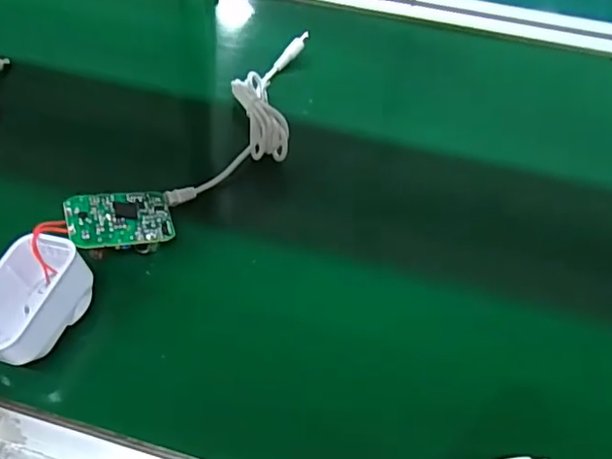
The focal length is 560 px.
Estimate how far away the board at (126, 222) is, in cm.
34.3
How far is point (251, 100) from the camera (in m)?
0.394
